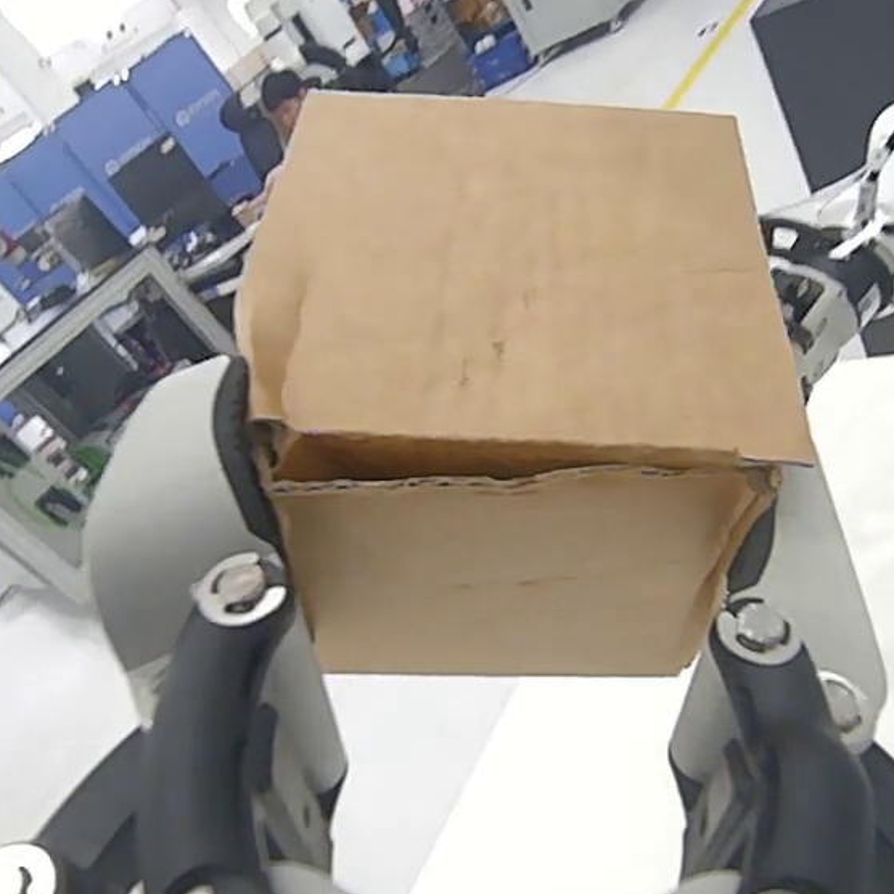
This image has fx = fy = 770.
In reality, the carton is 0.076 metres wide.
